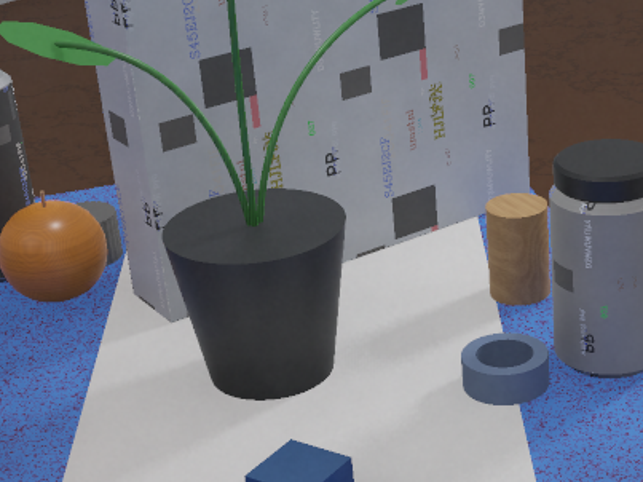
<question>what depth is the point at x=152, y=423 at
Use centimeters. Format: JSON</question>
<answer>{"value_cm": 84.6}</answer>
<question>what depth is the cylinder near x=517, y=249 at
Use centimeters. Format: JSON</question>
<answer>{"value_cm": 91.5}</answer>
<question>what depth is the point at x=153, y=21 at
Use centimeters. Format: JSON</question>
<answer>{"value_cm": 88.5}</answer>
<question>what depth is the point at x=487, y=179 at
Use centimeters. Format: JSON</question>
<answer>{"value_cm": 105.2}</answer>
<question>what depth is the point at x=149, y=300 at
Use centimeters. Format: JSON</question>
<answer>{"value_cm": 97.5}</answer>
<question>what depth is the point at x=493, y=221 at
Use centimeters. Format: JSON</question>
<answer>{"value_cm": 91.6}</answer>
<question>Calculate the distance from the point at x=487, y=179 to the cylinder near x=517, y=249. Use centimeters. Format: JSON</question>
<answer>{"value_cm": 14.5}</answer>
<question>how far apart the point at x=248, y=163 and the point at x=153, y=21
Use centimeters. Format: JSON</question>
<answer>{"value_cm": 11.3}</answer>
